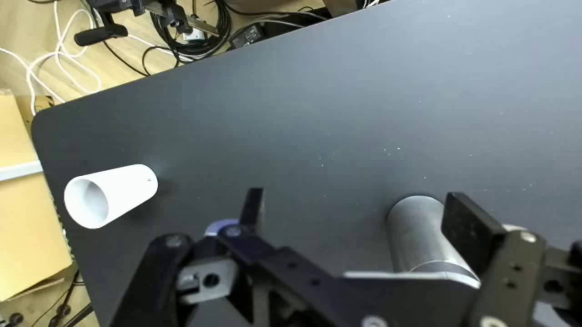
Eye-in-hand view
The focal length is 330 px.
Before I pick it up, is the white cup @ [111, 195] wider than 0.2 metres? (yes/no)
No
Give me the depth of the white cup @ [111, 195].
51.7 centimetres
